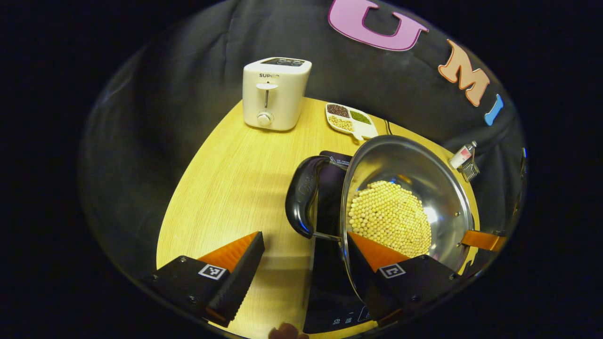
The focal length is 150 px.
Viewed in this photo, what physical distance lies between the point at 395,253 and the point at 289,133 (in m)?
0.30

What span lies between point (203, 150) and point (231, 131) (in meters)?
0.08

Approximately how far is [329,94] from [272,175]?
37.8cm

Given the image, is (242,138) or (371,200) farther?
(242,138)

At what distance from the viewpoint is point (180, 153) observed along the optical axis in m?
0.38

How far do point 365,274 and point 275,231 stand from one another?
135mm

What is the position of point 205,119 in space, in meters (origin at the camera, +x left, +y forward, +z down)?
(0.312, 0.389, -0.198)

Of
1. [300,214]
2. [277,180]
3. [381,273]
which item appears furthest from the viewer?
[277,180]

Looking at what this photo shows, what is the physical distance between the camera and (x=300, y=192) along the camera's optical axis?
0.12 m

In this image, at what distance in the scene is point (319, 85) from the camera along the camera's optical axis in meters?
0.40

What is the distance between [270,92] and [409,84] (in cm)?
46.5

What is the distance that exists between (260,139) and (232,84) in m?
0.27

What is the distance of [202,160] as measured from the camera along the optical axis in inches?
8.81

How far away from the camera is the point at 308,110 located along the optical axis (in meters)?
0.39

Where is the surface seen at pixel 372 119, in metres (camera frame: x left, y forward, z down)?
(-0.244, 0.446, -0.206)

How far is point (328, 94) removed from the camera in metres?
0.43

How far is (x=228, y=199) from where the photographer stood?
0.641 feet

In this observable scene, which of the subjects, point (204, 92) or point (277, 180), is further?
point (204, 92)

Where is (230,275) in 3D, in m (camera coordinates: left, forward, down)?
(0.043, 0.063, 0.071)

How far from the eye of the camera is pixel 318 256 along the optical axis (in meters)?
0.15

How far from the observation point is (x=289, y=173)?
0.25 meters

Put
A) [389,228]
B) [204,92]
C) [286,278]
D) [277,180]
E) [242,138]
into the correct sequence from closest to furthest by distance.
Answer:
[286,278] → [389,228] → [277,180] → [242,138] → [204,92]

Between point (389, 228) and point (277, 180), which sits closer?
point (389, 228)
